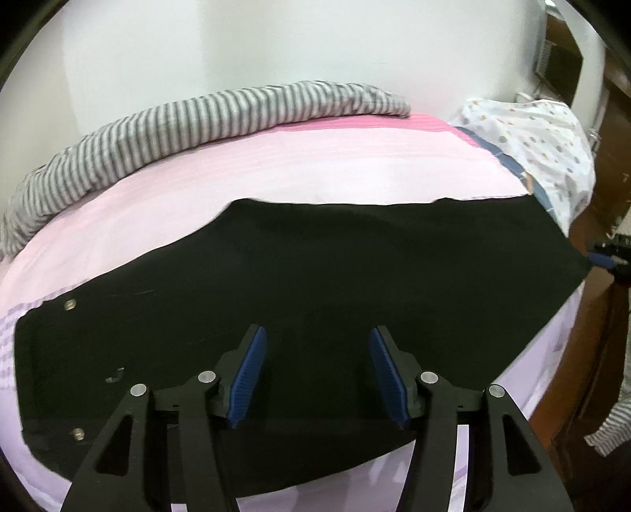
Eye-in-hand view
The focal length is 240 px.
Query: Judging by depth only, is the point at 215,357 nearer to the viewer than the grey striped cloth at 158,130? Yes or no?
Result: Yes
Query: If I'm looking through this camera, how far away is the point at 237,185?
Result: 27.9 cm
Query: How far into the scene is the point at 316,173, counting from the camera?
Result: 29.8 cm
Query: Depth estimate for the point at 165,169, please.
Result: 30.9 cm
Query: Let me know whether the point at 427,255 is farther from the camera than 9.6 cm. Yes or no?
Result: Yes
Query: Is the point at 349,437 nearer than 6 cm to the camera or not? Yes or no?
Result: No
